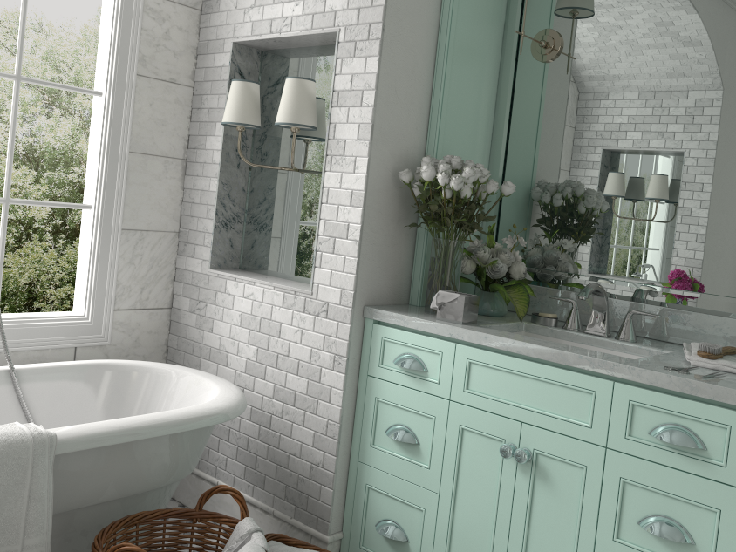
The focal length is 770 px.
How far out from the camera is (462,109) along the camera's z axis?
3.37 metres

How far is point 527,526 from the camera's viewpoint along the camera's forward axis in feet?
8.77

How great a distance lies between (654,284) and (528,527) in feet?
3.59

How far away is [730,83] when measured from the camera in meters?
2.91

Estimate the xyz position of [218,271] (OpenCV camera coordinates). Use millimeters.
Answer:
(-707, -21, 3641)

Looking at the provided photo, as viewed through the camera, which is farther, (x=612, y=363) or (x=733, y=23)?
(x=733, y=23)

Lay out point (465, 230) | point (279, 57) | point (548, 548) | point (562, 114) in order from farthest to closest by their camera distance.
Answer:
1. point (279, 57)
2. point (562, 114)
3. point (465, 230)
4. point (548, 548)

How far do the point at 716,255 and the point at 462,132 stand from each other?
114 cm

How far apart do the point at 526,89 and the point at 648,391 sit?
1608 mm

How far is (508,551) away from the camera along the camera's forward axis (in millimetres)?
2719

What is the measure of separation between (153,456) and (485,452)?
1156 mm

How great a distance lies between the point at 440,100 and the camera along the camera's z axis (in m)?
3.25

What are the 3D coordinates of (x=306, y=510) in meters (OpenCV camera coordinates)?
(-0.26, 0.97, 3.26)

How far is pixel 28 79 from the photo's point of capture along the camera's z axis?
3.20 m

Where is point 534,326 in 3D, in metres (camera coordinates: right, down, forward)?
(0.68, 0.20, 3.19)

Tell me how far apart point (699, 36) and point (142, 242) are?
8.54 ft

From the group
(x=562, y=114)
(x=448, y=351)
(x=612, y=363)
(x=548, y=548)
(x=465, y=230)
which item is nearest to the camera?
(x=612, y=363)

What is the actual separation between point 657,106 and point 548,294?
895 millimetres

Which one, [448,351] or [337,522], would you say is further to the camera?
[337,522]

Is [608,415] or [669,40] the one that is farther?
[669,40]

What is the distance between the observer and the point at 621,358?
2.55m

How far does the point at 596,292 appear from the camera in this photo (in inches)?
118

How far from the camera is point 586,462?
253 centimetres
